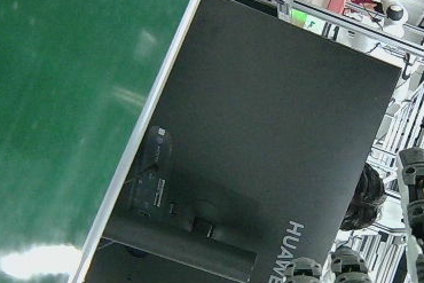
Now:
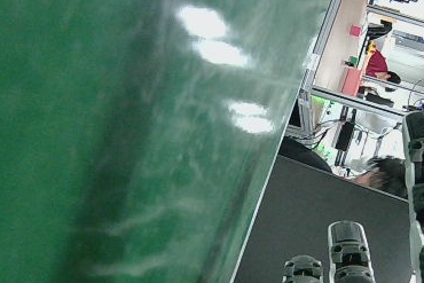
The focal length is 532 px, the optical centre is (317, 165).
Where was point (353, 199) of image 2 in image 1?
[324, 52]
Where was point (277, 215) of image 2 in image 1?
[246, 67]
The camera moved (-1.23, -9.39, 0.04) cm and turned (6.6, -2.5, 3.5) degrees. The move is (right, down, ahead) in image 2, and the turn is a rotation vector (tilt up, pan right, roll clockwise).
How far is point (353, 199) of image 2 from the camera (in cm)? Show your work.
In image 1: (324, 52)
Lens distortion: small
With the camera's turn undone = (324, 52) rotated by (-6.6, 2.5, -3.5) degrees = (342, 114)
Parallax in y = 114 − 199 = -85 px
Pixels from centre = 114 − 165 = -51 px
Depth = (focal length × move down − pixels from centre × move ahead) / parallax = (532 × (-9.39) − (-51) × 0.04) / (-85) = (-4995.48 − (-2.04)) / (-85) = -4993.44 / (-85) = 58.7 cm
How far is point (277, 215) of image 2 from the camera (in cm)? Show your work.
In image 1: (246, 67)
Lens distortion: small
With the camera's turn undone = (246, 67) rotated by (-6.6, 2.5, -3.5) degrees = (266, 133)
Parallax in y = 133 − 215 = -82 px
Pixels from centre = 133 − 165 = -32 px
Depth = (focal length × move down − pixels from centre × move ahead) / parallax = (532 × (-9.39) − (-32) × 0.04) / (-82) = (-4995.48 − (-1.28)) / (-82) = -4994.2 / (-82) = 60.9 cm
